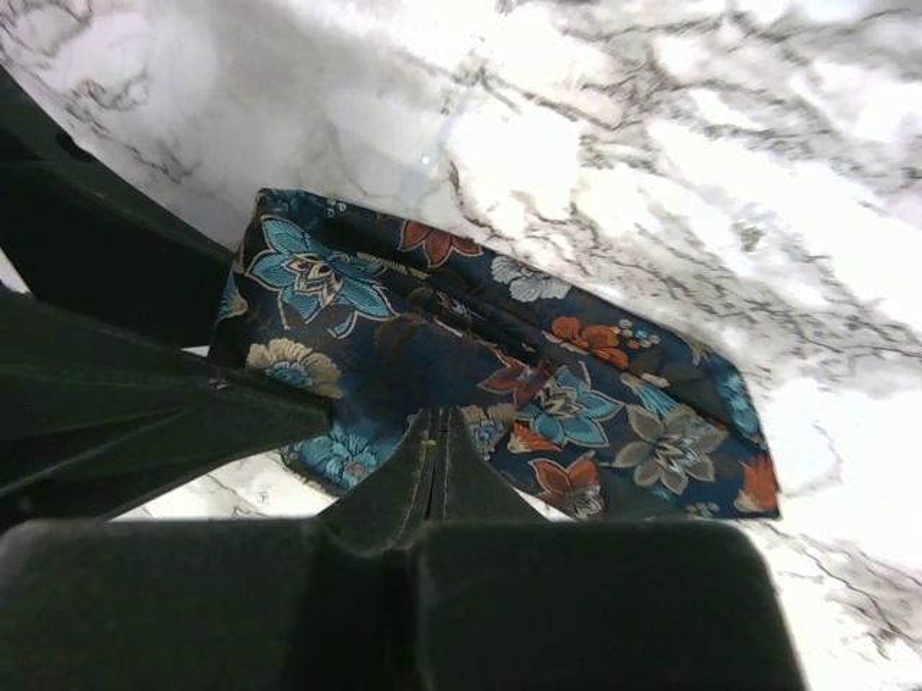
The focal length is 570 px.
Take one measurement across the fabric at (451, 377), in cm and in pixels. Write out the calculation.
Actual size: about 17.0 cm
Endpoints: (219, 315), (773, 464)
Size in pixels = sqrt((773 - 219)^2 + (464 - 315)^2) = 574 px
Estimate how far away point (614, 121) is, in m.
0.16
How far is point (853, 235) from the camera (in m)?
0.16
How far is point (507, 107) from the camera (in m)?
0.17
